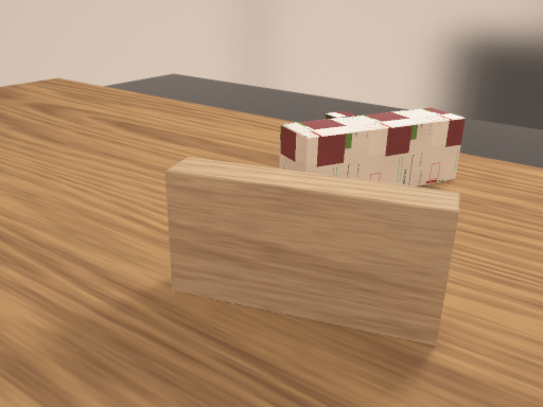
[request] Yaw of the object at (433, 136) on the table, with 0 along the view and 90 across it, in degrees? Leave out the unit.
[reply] 62
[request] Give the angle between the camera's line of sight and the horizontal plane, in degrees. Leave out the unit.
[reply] 23
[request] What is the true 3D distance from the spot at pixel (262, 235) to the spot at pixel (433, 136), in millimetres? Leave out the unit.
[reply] 249
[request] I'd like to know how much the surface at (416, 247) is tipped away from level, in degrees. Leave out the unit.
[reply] 90
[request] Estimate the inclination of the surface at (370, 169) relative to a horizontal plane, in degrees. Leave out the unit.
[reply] 90
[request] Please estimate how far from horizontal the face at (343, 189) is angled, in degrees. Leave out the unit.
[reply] 1
